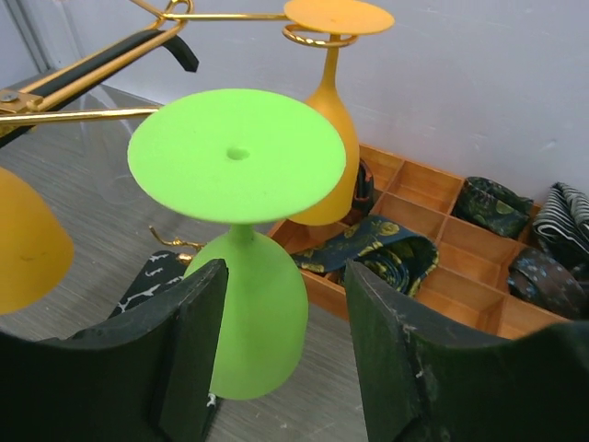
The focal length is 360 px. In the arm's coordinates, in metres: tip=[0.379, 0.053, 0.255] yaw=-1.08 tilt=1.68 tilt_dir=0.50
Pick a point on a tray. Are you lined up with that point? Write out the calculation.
Tray: pixel (465, 289)
Going straight down, the gripper lands at: (284, 268)
Gap right in the image ~ 0.204 m
Gap up in the image ~ 0.137 m (measured parallel to the ground, though from here the point appears below the landing spot)
Image right, in the arm's axes = (cos(yaw), sin(yaw)) = (cos(-1.08), sin(-1.08)) = (0.471, -0.882)
Image up, in the arm's axes = (-sin(yaw), cos(yaw)) = (0.882, 0.471)
Move = gap right * image right + gap up * image up = 0.204 * (0.471, -0.882) + 0.137 * (0.882, 0.471) = (0.217, -0.115) m
New position = tip + move = (0.379, 0.053) + (0.217, -0.115) = (0.596, -0.062) m
Length of the move = sqrt(0.217**2 + (-0.115)**2) = 0.246 m
Lined up (within 0.02 m)? 0.246 >= 0.02, so no
